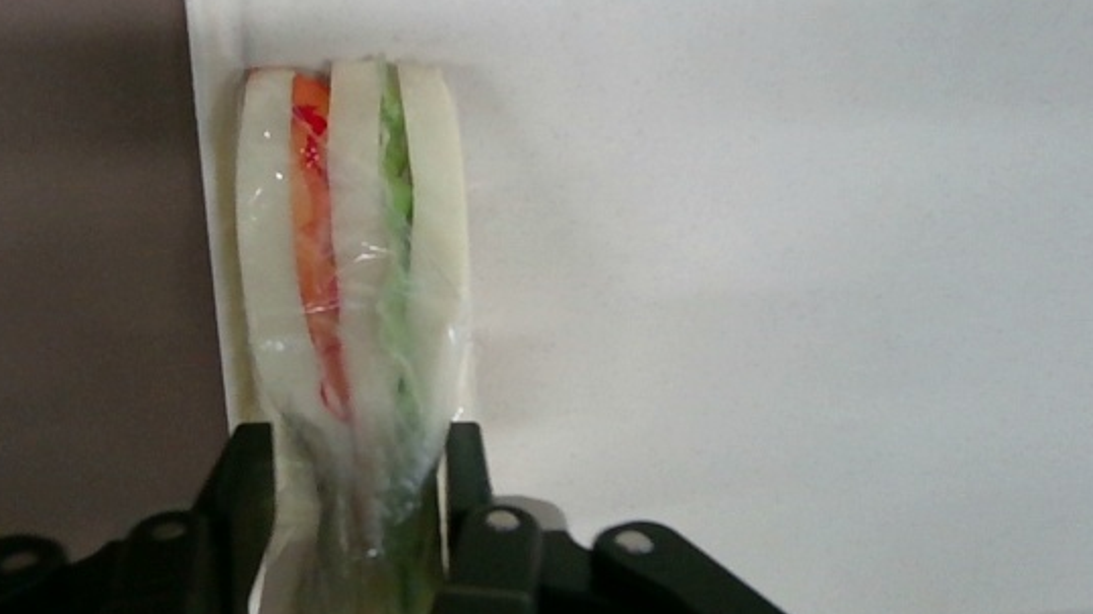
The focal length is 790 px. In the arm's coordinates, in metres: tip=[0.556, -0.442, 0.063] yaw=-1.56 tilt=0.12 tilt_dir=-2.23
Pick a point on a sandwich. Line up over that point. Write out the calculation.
Sandwich: pixel (348, 287)
Where the gripper would land: (406, 447)
Offset right in the picture ≈ -0.010 m
Offset up in the picture ≈ 0.036 m
Picture right, in the arm's axes = (cos(yaw), sin(yaw)) = (cos(-1.56), sin(-1.56)) = (0.011, -1.000)
Picture up, in the arm's axes = (-sin(yaw), cos(yaw)) = (1.000, 0.011)
Move = offset right × picture right + offset up × picture up = -0.010 × (0.011, -1.000) + 0.036 × (1.000, 0.011) = (0.036, 0.010) m
Target = tip + move = (0.556, -0.442) + (0.036, 0.010) = (0.592, -0.432) m
Distance to move = √(0.036² + 0.010²) = 0.037 m
Already lined up (within 0.02 m)? 0.037 ≥ 0.02, so no
